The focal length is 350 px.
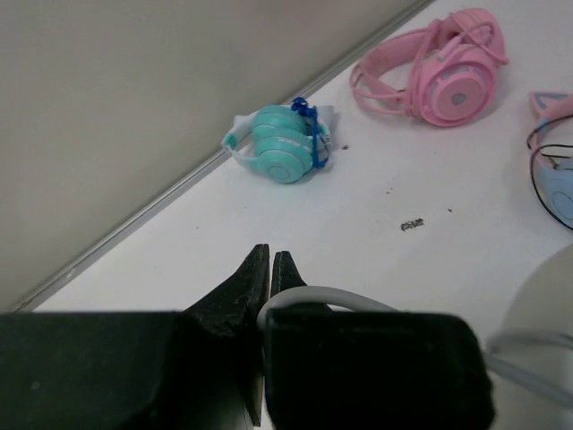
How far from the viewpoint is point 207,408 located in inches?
2.07

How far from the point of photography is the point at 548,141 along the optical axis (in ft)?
1.427

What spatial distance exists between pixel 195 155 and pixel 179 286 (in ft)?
0.825

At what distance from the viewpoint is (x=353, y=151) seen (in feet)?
1.754

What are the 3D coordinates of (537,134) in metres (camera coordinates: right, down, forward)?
(0.300, -0.100, 0.415)

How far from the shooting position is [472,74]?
1.401ft

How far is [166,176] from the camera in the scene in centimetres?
64.0

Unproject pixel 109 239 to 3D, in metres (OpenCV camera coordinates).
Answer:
(-0.315, 0.038, 0.623)

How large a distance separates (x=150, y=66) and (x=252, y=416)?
1.748 feet

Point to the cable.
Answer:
[326, 295]

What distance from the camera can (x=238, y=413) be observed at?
0.248ft

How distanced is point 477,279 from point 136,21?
53.0 cm

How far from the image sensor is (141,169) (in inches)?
23.78

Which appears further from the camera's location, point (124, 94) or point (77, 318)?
point (124, 94)

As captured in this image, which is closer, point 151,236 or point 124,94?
point 124,94

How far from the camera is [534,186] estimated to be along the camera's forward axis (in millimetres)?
392

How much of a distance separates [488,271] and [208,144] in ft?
1.604
